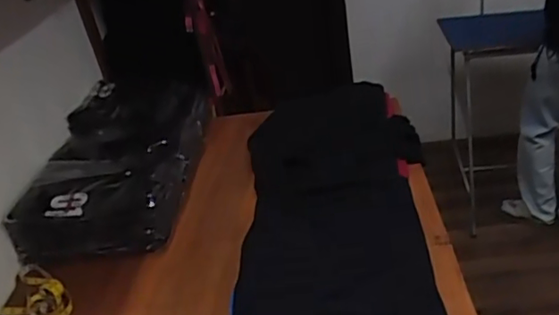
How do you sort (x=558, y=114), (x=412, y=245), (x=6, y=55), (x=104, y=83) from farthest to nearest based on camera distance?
(x=558, y=114) > (x=104, y=83) > (x=6, y=55) > (x=412, y=245)

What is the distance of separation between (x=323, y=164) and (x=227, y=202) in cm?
28.3

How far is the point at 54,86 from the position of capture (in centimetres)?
154.5

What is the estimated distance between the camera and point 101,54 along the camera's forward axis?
71.34 inches

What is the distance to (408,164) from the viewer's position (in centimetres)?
149.6

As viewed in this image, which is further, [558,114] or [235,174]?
[558,114]

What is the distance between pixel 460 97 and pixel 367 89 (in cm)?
112.7

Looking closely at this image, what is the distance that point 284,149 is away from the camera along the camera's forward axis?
1628 mm

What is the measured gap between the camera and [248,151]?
5.483 feet

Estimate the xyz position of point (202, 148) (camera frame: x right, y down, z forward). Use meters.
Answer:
(-0.209, -0.022, 1.631)

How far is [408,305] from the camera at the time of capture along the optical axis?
901 millimetres

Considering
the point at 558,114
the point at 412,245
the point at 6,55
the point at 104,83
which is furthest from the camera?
the point at 558,114

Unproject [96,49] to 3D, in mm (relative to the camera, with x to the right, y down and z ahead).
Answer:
(-529, -315, 1791)

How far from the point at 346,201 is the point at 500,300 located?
121.3cm

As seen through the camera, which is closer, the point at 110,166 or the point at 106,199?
the point at 106,199

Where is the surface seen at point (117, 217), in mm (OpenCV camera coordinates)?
(-322, 123, 1207)

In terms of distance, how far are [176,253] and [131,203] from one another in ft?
0.575

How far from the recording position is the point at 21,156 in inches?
57.26

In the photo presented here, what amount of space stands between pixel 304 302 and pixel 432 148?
207.7 cm

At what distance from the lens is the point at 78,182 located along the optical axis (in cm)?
131.4

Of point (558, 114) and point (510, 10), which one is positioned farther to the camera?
point (510, 10)

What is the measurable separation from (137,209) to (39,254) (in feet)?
0.804

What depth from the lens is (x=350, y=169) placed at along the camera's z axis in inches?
59.98
